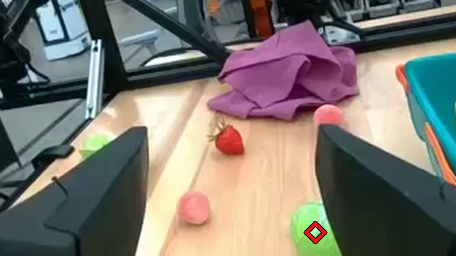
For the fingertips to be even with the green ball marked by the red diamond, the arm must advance 14.8 centimeters.
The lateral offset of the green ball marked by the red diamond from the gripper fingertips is 7.8 centimeters right.
